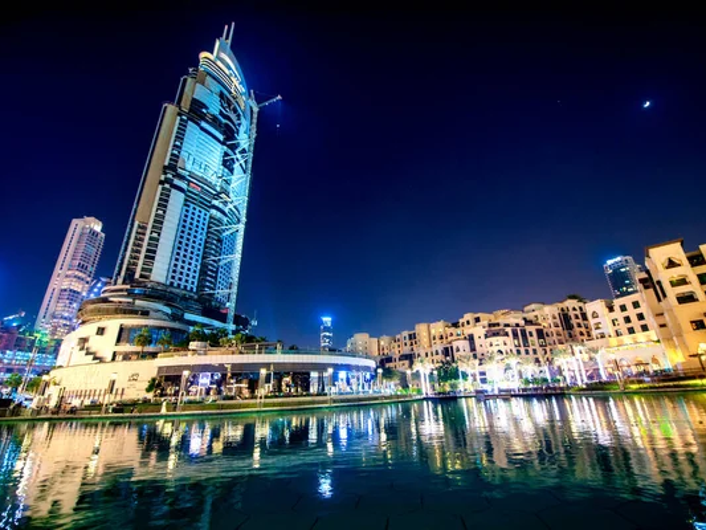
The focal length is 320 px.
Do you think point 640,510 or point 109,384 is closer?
point 640,510

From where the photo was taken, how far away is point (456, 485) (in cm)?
680

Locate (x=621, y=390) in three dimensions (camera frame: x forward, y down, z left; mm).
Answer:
(38233, 15370, -32835)

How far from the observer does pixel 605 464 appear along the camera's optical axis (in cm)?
760

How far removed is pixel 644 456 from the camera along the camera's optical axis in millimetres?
8058

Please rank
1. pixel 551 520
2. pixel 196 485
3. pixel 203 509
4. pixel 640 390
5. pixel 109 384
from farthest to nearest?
1. pixel 109 384
2. pixel 640 390
3. pixel 196 485
4. pixel 203 509
5. pixel 551 520

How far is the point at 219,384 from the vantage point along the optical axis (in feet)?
206

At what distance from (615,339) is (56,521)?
87.7 meters

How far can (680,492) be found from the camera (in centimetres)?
541

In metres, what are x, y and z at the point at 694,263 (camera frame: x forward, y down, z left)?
(50.36, -0.17, -55.40)

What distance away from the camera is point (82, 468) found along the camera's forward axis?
11186 mm

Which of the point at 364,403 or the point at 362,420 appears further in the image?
the point at 364,403

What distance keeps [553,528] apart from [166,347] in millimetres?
82094

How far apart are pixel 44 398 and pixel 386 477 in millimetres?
88322

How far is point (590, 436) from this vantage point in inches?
452

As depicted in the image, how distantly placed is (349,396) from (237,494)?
4704cm

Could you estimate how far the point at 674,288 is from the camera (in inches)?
1951

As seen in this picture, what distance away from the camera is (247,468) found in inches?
388

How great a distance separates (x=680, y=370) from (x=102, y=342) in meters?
113

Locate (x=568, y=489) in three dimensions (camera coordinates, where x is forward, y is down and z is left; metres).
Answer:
(6.02, 4.30, -4.13)

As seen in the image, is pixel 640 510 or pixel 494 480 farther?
pixel 494 480

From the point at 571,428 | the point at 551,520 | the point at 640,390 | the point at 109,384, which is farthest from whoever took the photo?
the point at 109,384

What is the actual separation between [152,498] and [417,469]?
243 inches
